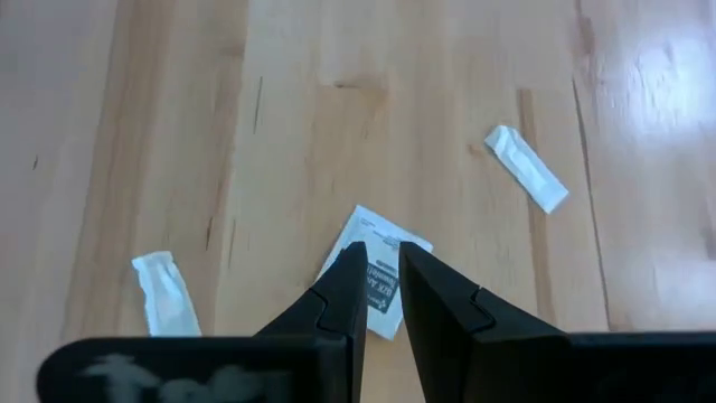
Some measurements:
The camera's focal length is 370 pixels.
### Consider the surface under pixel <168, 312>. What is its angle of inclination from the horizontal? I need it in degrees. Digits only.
1

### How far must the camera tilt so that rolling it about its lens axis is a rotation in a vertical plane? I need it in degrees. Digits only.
74

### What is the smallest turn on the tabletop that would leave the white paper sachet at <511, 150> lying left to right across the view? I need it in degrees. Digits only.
51

